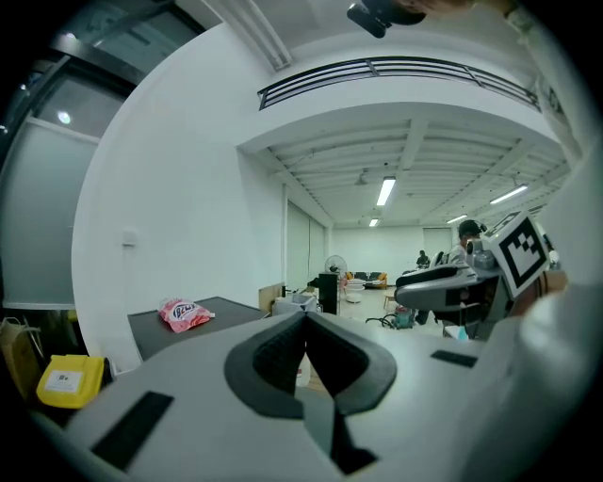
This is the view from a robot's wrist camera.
depth from camera for pixel (376, 136)
Answer in feet.
Answer:
4.7 feet
Which is more close to camera, pixel (216, 330) or pixel (426, 222)?
Answer:
pixel (216, 330)
Measure pixel (261, 210) to pixel (181, 272), straight line. Answer in feet.
Answer:
4.1 feet
